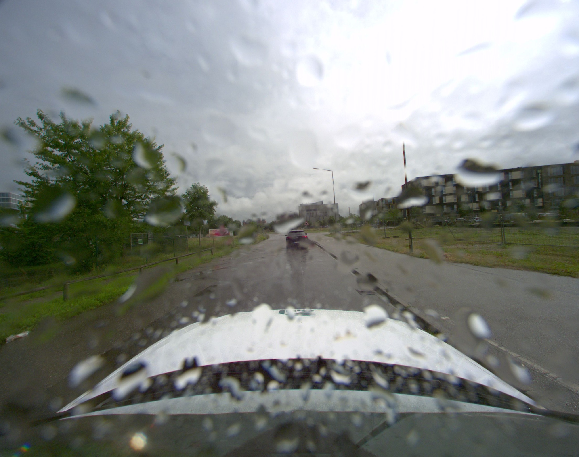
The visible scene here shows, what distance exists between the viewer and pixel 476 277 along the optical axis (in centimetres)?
540

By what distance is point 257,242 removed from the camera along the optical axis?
30946mm

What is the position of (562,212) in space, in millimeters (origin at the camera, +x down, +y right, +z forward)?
(-1876, 35509, 28615)

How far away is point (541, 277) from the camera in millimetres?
4959

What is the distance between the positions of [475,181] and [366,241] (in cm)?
7567

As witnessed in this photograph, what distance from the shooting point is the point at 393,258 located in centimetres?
909

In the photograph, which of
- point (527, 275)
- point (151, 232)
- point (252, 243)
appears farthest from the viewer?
point (252, 243)

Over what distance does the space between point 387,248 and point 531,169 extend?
296 feet

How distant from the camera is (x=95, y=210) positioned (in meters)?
13.1

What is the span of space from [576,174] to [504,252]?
97.8 meters

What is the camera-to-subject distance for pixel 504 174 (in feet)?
226

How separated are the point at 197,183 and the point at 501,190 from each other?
293 ft

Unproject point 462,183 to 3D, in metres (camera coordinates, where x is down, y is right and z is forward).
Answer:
(-14.28, 55.14, 70.94)

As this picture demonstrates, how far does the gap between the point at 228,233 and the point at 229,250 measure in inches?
187

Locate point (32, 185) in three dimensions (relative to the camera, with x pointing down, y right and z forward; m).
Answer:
(-2.28, -14.45, 11.99)

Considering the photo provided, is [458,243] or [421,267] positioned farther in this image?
[458,243]

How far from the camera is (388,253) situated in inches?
410

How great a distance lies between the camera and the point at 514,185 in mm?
68445

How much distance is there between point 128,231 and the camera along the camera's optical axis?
1145cm

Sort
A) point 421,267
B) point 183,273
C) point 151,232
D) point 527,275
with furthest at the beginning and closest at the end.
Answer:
1. point 151,232
2. point 183,273
3. point 421,267
4. point 527,275

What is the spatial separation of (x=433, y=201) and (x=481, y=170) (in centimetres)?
1690

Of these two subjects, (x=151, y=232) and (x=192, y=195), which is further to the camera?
(x=192, y=195)

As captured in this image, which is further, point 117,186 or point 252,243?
point 252,243
